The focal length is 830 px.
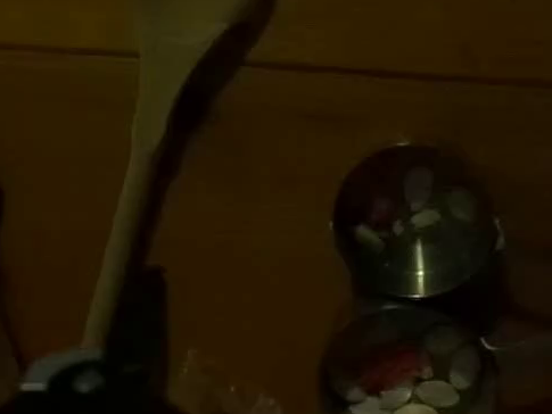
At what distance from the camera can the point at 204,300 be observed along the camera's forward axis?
0.37m

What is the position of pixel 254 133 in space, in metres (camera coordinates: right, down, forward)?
(-0.009, -0.031, 0.352)

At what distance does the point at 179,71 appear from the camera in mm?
342

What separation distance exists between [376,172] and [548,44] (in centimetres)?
8.2

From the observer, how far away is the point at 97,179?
36.6 centimetres

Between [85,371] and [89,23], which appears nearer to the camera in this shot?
[85,371]

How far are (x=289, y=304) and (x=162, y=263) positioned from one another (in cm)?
5.9

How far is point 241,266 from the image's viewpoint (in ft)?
1.20

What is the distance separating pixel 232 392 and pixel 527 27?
0.20 meters

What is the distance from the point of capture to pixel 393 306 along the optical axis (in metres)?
0.34

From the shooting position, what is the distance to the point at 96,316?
0.37 m

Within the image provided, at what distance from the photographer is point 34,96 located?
36.1 cm

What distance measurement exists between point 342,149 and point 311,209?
29 millimetres

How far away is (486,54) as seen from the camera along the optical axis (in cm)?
33.2

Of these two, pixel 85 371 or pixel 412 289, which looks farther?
pixel 412 289

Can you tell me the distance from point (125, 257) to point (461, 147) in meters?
0.15

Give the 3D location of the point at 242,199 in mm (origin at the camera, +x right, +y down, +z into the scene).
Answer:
(-14, -3, 358)

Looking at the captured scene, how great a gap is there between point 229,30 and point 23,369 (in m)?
0.19

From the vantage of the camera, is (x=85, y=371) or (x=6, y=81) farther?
(x=6, y=81)

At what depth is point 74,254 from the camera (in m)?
0.38

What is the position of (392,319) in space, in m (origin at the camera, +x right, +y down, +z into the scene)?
(0.047, 0.046, 0.346)
